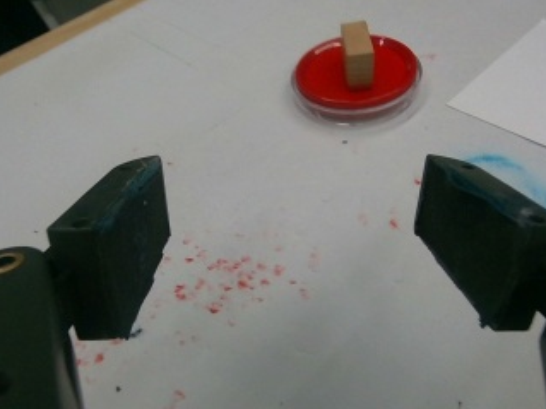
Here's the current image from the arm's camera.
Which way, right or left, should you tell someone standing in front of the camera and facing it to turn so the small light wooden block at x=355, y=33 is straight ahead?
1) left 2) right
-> 1
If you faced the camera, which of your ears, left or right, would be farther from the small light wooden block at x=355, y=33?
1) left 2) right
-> 2
